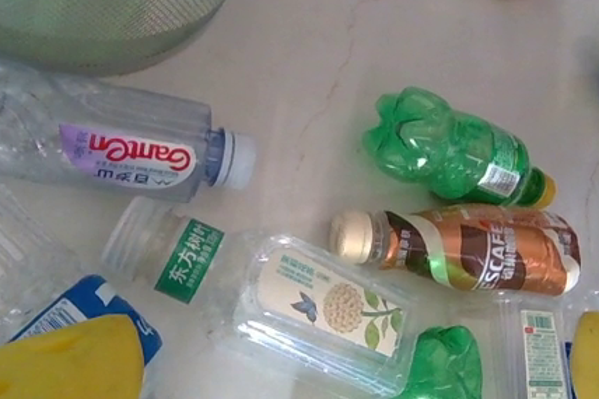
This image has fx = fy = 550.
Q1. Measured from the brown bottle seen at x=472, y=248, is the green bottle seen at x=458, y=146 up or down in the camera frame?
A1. Up

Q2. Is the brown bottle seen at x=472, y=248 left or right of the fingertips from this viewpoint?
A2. Right

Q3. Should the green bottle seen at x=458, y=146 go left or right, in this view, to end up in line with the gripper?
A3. Left

